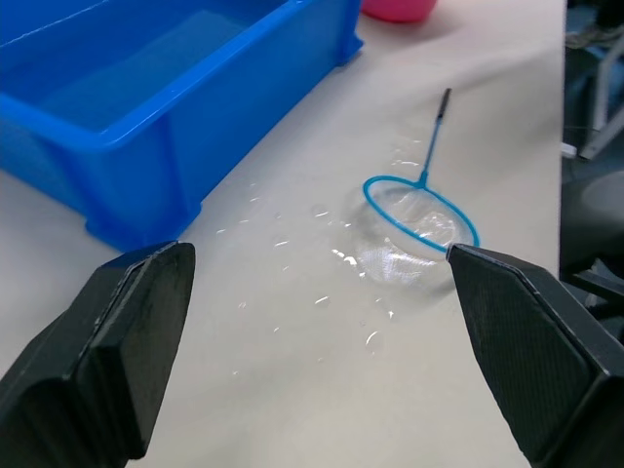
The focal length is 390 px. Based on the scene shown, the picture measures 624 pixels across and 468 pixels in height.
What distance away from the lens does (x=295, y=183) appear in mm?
263

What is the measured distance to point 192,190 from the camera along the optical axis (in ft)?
0.71

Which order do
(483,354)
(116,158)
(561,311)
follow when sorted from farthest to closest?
(116,158), (483,354), (561,311)

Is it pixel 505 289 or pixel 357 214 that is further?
pixel 357 214

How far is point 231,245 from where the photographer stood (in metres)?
0.23

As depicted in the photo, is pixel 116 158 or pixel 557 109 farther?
pixel 557 109

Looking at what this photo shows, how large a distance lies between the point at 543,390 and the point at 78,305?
79 millimetres

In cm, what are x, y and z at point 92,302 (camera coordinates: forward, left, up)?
(6.4, 3.6, -1.2)

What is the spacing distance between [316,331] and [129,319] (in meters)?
0.15

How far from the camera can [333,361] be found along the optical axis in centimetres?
19.1

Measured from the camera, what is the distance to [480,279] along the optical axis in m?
0.09

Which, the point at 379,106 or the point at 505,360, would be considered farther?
the point at 379,106

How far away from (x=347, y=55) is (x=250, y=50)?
0.515ft

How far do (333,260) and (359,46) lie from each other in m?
0.22

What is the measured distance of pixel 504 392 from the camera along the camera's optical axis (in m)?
0.07

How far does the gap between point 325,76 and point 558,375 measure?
30.9cm

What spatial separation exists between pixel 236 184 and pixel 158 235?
0.223 ft

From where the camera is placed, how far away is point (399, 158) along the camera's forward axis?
0.28 meters

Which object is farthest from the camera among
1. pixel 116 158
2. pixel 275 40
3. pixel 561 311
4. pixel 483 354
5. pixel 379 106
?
pixel 379 106

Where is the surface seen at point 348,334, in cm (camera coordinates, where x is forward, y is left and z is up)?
(20.2, -2.2, -5.3)

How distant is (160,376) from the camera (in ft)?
0.24

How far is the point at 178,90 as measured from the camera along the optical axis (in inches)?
6.32

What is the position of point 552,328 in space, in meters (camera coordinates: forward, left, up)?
(0.062, -0.040, -0.015)
